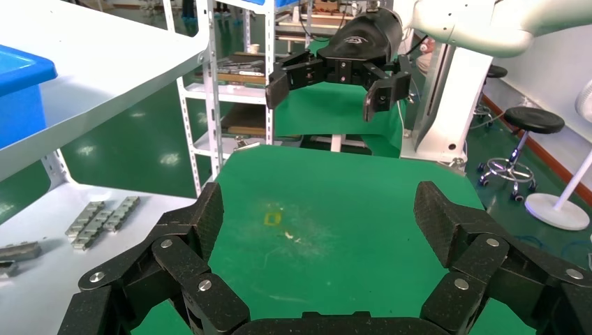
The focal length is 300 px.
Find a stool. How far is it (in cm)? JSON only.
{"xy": [533, 120], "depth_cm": 198.5}
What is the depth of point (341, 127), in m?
1.471
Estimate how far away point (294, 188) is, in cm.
67.9
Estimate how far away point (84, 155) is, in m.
2.294
